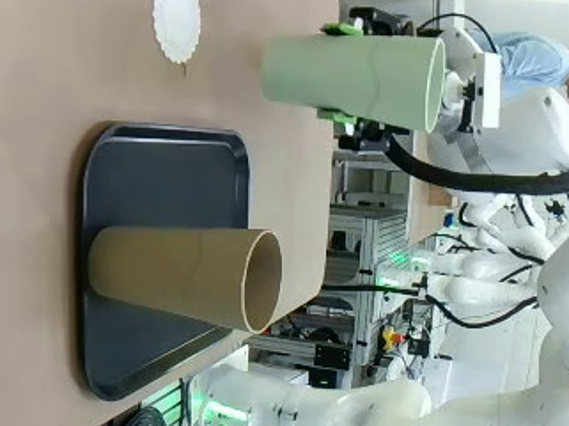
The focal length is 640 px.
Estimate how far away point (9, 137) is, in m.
0.447
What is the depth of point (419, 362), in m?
2.852
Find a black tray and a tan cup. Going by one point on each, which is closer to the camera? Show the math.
Black tray: pixel (149, 174), depth: about 63.1 cm
Tan cup: pixel (208, 276), depth: about 50.1 cm
Comparison: 50.1 < 63.1
Answer: tan cup
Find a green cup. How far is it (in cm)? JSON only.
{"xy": [385, 80], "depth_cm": 54.1}
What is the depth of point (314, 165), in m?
1.122
